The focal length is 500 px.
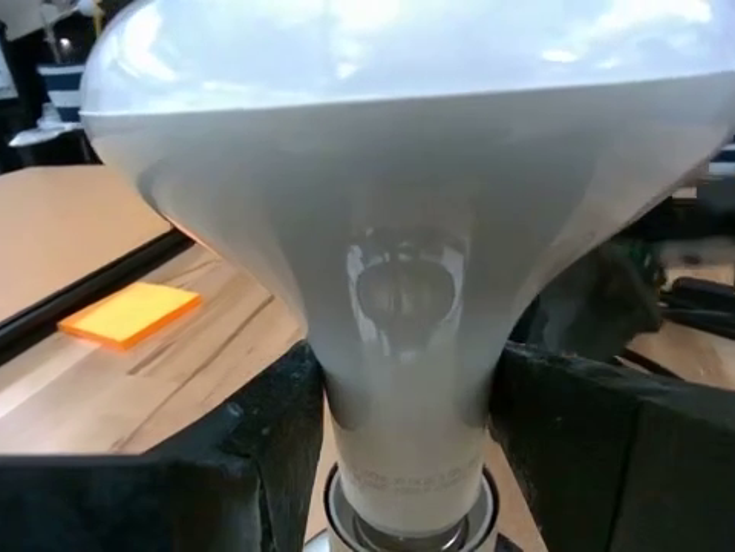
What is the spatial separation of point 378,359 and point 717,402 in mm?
47

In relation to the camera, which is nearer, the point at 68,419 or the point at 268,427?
the point at 268,427

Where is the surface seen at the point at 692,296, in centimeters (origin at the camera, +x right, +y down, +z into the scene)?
(20.8, 1.3, 32.5)

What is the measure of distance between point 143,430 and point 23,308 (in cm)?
23.4

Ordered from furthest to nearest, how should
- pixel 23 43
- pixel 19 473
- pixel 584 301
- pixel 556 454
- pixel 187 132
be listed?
pixel 23 43 → pixel 584 301 → pixel 556 454 → pixel 187 132 → pixel 19 473

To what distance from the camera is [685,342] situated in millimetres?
298

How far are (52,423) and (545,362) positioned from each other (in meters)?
0.283

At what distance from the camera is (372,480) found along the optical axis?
0.104 meters

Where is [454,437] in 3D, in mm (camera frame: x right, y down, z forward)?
(17, 32, 99)

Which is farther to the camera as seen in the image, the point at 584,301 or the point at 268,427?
the point at 584,301

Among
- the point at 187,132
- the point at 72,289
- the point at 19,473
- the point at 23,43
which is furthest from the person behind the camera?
the point at 23,43

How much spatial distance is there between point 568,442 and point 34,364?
0.360 meters

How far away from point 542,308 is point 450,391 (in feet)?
0.376

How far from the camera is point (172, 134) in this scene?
0.061m

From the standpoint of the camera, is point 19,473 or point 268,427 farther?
point 268,427

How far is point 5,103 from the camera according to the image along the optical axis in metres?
3.179

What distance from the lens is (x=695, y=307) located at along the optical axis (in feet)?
1.048

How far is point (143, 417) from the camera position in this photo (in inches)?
10.56

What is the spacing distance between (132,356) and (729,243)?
0.328 m

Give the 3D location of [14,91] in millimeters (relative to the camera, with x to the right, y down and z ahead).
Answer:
(-2373, -1240, 3195)

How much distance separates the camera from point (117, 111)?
6.3 centimetres

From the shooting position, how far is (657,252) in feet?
0.629

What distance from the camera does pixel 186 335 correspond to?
34.7cm
